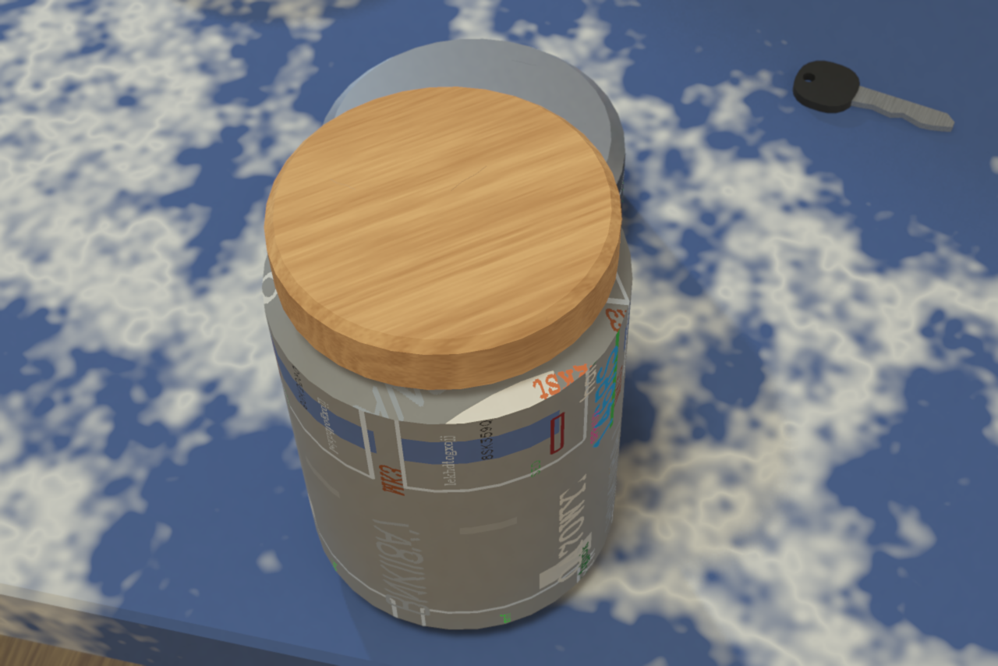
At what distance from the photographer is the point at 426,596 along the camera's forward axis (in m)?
0.339

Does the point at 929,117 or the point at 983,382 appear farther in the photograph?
the point at 929,117

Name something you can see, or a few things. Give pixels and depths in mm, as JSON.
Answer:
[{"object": "jar", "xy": [452, 348], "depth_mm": 269}]

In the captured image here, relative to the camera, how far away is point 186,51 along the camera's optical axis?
482mm

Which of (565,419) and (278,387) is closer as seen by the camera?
(565,419)

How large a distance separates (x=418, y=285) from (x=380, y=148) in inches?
1.43

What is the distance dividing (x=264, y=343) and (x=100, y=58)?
0.132 metres

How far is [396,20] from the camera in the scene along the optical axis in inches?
19.26

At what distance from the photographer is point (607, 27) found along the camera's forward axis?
0.485 meters

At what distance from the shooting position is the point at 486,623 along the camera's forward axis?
34.9cm

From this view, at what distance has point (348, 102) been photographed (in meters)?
0.416

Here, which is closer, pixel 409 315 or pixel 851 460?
pixel 409 315

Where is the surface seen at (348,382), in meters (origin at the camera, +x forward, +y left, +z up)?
(0.284, 0.029, -0.009)

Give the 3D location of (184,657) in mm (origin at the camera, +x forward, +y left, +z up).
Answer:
(372, 79, -81)

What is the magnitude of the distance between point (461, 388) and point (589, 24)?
23.9cm

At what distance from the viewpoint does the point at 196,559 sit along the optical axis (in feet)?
1.213

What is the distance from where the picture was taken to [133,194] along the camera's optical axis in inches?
17.51

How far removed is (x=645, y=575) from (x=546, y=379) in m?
0.099
